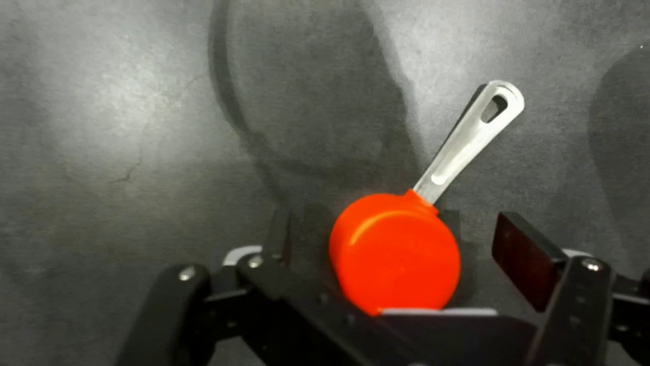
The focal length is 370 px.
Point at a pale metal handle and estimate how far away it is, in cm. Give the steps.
Position in the image: (464, 140)
Edge pixels: (413, 190), (514, 85)
Apparent size = √((514 - 413)² + (190 - 85)²) = 146 px
Physical size ≈ 6.9 cm
Depth = focal length × physical size / apparent size = 370 × 6.9 / 146 = 17.5 cm
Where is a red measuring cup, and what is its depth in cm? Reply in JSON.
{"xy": [396, 254], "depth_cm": 14.9}
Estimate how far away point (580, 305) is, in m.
0.09
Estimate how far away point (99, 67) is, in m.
0.17
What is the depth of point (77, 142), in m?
0.17
